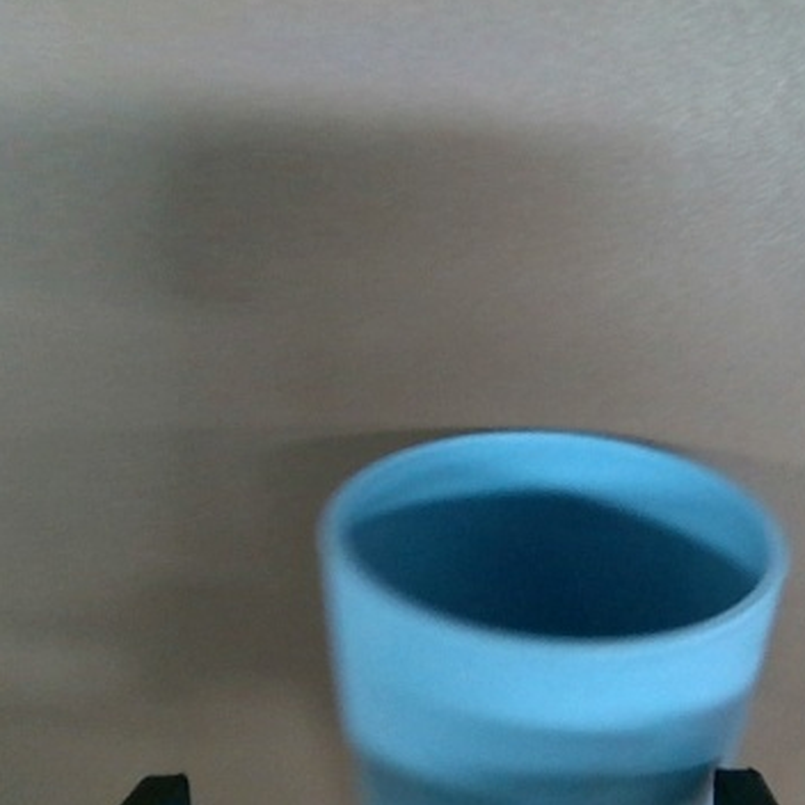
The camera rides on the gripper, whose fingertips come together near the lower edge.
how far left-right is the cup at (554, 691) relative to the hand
Roughly 0.7 inches to the right.

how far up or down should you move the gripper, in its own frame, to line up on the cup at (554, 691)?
1.2 inches up.

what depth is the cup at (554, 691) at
About 5.2 inches from the camera.

